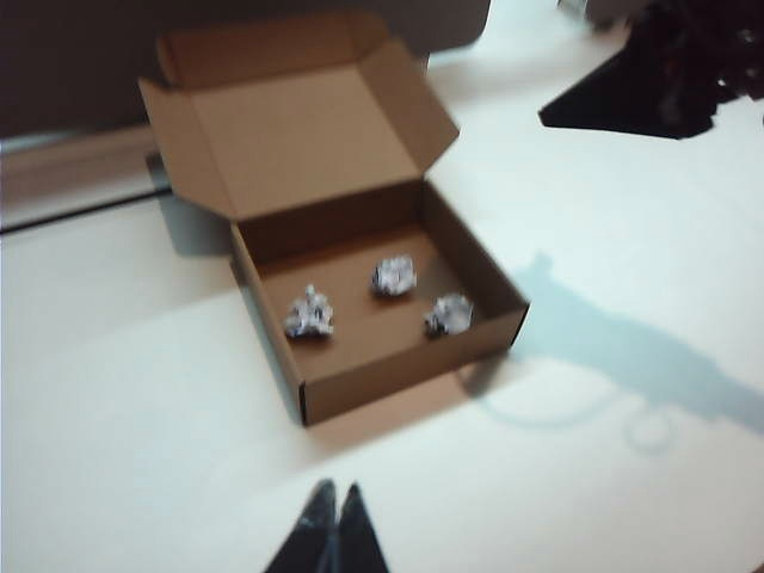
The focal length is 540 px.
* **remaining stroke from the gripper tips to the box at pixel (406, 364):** 11 inches
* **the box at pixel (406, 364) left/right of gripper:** Right
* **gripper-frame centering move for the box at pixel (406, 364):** Right 1 inch, then down 7 inches
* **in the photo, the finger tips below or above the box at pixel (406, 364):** Below
